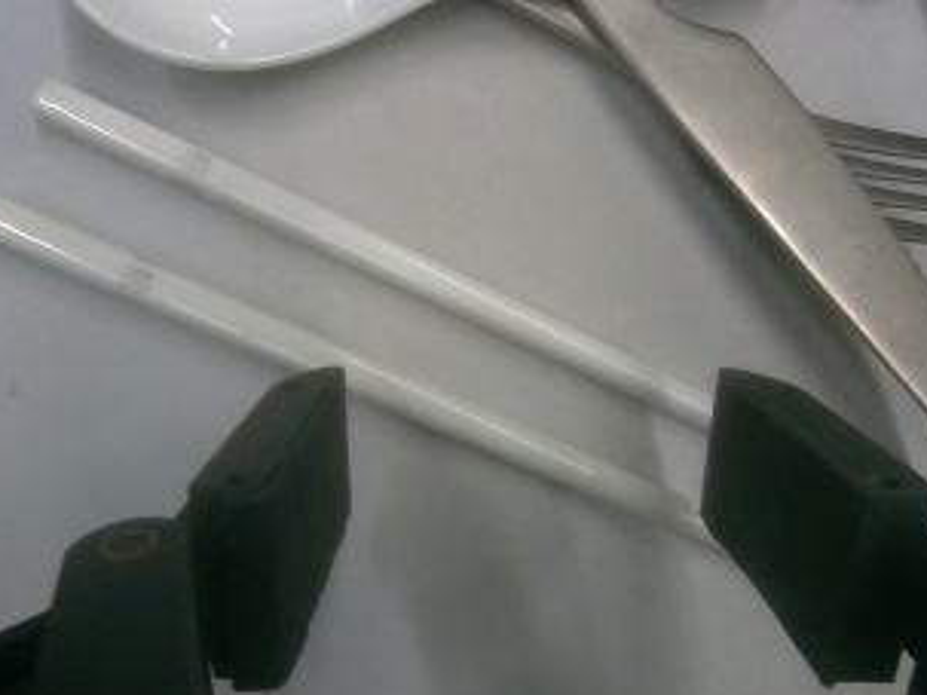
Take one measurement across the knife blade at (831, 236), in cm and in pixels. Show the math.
Physical span ≈ 1.8 cm
Edge pixels: (797, 266), (872, 202)
Span in the image = √((872 - 797)² + (266 - 202)²) = 99 px
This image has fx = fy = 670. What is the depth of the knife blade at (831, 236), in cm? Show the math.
Distance from the camera = focal length × physical span / span in the image = 670 × 1.8 / 99 = 12.2 cm
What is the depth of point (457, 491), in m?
0.119
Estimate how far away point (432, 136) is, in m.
0.129
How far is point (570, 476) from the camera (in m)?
0.121
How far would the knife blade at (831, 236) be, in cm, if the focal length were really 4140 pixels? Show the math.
Distance from the camera = focal length × physical span / span in the image = 4140 × 1.8 / 99 = 75.3 cm
